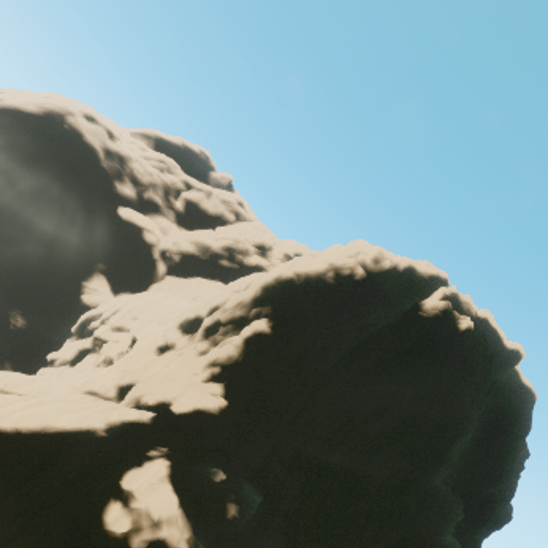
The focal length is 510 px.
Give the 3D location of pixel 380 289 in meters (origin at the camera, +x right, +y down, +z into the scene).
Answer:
(8.52, 1.28, 38.67)

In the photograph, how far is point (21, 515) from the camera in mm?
27295

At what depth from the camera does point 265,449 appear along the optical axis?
3635cm

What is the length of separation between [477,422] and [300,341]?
1722 centimetres

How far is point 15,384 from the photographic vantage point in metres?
33.7

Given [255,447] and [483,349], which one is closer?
[255,447]

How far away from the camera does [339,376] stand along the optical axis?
37.2 metres

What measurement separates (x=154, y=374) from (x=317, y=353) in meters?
11.1

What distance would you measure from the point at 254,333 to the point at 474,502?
27281 millimetres

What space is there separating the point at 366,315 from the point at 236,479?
14.3 m

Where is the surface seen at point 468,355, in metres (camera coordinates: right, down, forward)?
(15.28, 6.52, 37.99)

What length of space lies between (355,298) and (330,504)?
14592 mm

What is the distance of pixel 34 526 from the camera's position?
89.8ft

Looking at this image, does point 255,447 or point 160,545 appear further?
point 255,447

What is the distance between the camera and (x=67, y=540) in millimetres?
27865

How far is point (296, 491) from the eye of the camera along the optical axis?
3538 cm

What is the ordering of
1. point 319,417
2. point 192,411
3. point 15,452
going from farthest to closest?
1. point 319,417
2. point 192,411
3. point 15,452

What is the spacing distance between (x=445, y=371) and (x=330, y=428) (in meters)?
9.62

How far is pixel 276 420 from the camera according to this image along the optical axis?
37203 mm

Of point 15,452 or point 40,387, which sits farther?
point 40,387

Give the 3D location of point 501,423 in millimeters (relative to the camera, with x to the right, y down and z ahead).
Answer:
(21569, 14294, 45728)

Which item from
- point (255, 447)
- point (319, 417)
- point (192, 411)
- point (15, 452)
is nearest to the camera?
point (15, 452)

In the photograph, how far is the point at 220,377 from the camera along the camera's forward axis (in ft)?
118
